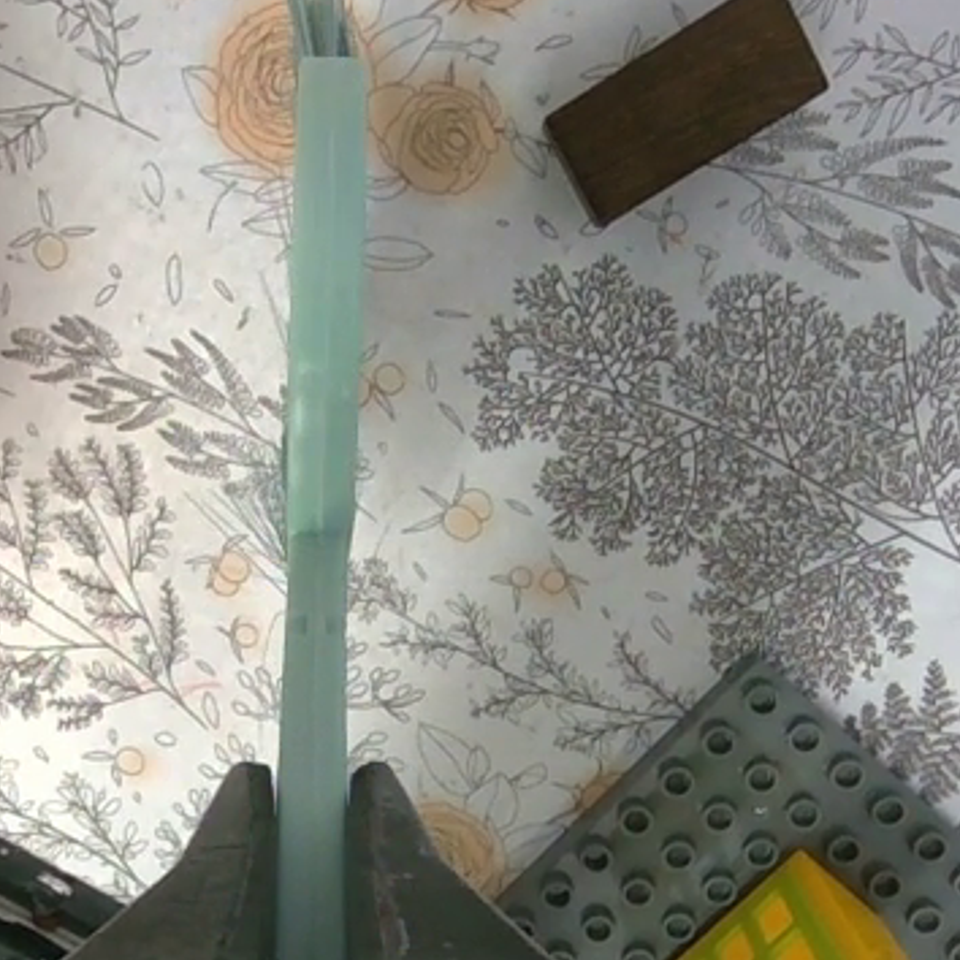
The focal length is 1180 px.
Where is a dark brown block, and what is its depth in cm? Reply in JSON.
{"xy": [728, 74], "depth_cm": 27.4}
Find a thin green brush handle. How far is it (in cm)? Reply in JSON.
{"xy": [329, 112], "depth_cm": 15.0}
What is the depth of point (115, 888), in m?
0.369
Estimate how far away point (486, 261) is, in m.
0.305
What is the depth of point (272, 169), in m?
0.305
